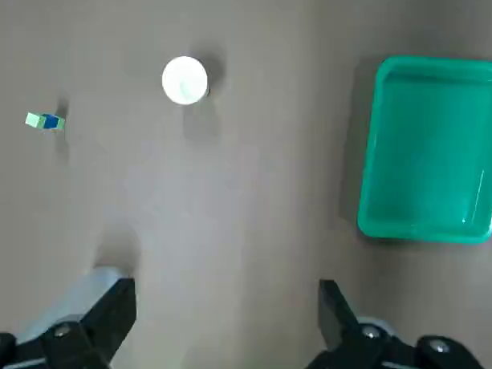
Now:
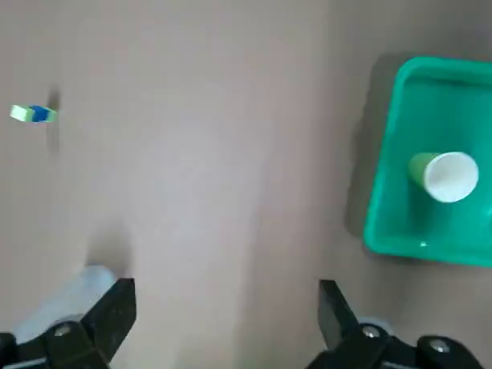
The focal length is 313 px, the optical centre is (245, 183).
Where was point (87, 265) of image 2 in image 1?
[95, 266]
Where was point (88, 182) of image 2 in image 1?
[96, 185]
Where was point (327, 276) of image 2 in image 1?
[326, 263]
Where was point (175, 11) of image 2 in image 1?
[175, 24]
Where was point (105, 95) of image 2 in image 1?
[111, 102]
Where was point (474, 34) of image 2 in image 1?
[441, 37]
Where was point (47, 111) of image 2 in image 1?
[57, 119]
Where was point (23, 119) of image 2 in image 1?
[36, 125]
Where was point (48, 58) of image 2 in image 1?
[57, 70]
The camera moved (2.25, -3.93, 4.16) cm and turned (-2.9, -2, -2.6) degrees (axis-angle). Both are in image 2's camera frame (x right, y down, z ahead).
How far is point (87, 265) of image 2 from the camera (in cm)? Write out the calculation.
In image 1: (95, 266)
Lens distortion: small
Corrected for the turn = (95, 266) rotated by (2.9, 2, 2.6) degrees = (107, 242)
Disparity in y = 242 − 265 = -23 px
Pixels from centre = 242 − 183 = 59 px
Depth = (focal length × move down − pixels from centre × move ahead) ÷ disparity = (313 × (-3.93) − 59 × 4.16) ÷ (-23) = (-1230.09 − 245.44) ÷ (-23) = -1475.53 ÷ (-23) = 64.2 cm
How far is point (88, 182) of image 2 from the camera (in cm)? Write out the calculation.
In image 1: (96, 185)
Lens distortion: small
Corrected for the turn = (96, 185) rotated by (2.9, 2, 2.6) degrees = (109, 163)
Disparity in x = 109 − 88 = 21 px
Pixels from centre = 109 − 245 = -136 px
Depth = (focal length × move right − pixels from centre × move ahead) ÷ disparity = (313 × 2.25 − (-136) × 4.16) ÷ 21 = (704.25 − (-565.76)) ÷ 21 = 1270.01 ÷ 21 = 60.5 cm
